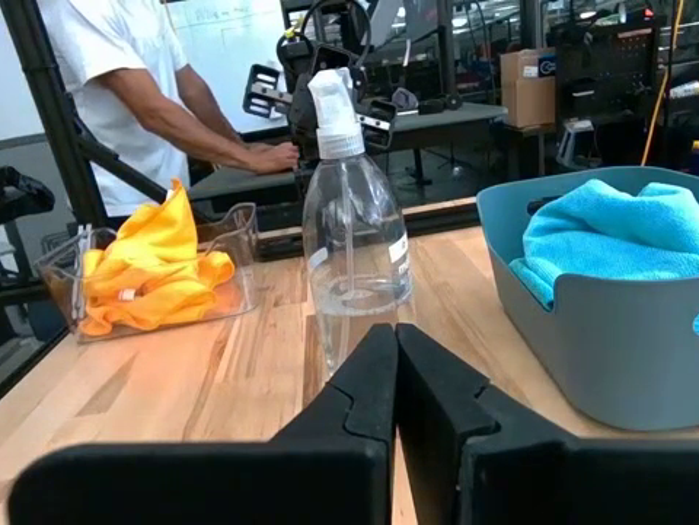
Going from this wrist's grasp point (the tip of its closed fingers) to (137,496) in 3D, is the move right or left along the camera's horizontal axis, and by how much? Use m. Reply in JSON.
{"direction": "left", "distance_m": 0.027}

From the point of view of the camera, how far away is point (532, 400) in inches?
13.97

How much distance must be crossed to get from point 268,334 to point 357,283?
217 mm

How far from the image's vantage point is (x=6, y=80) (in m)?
2.590

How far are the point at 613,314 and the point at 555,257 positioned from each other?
0.114 meters

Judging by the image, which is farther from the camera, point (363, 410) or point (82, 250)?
point (82, 250)

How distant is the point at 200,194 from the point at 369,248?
0.905 metres

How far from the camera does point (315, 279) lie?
1.172 feet

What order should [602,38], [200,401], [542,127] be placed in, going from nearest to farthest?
1. [200,401]
2. [602,38]
3. [542,127]

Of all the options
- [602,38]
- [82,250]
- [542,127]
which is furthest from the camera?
[542,127]

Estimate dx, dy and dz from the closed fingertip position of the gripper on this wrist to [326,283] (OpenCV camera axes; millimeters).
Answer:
(-28, -3, 241)

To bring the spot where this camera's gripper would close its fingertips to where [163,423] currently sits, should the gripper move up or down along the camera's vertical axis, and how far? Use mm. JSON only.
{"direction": "down", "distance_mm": 118}

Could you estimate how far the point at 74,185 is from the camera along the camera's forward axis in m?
0.699

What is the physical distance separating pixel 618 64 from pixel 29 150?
2.560 metres

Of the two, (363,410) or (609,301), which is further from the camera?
(609,301)

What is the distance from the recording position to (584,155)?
2.646 m

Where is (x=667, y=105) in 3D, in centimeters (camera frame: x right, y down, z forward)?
(152.1, -74.9, 222.1)

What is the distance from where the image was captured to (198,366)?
1.582 feet

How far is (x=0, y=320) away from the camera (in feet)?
9.083

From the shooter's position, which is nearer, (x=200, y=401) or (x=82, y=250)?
(x=200, y=401)

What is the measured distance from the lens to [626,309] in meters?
0.257

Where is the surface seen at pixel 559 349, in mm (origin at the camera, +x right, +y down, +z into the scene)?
(144, 59, 320)

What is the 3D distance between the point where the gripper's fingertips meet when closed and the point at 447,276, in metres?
0.505

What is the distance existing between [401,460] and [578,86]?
2.284 metres

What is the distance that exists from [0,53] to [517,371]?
322.7cm

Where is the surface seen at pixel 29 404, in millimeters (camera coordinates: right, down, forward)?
(-316, 140, 463)

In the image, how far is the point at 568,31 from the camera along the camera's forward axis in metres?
2.076
